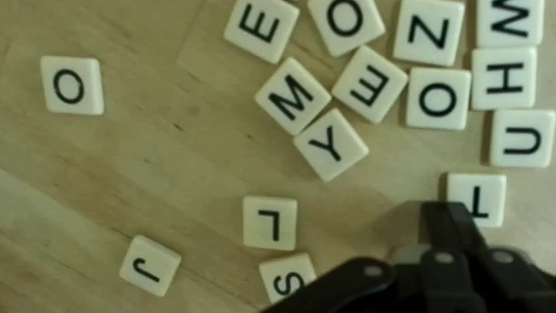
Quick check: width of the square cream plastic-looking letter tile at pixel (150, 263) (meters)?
0.019 metres
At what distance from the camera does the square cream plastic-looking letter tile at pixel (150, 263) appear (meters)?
0.187 metres
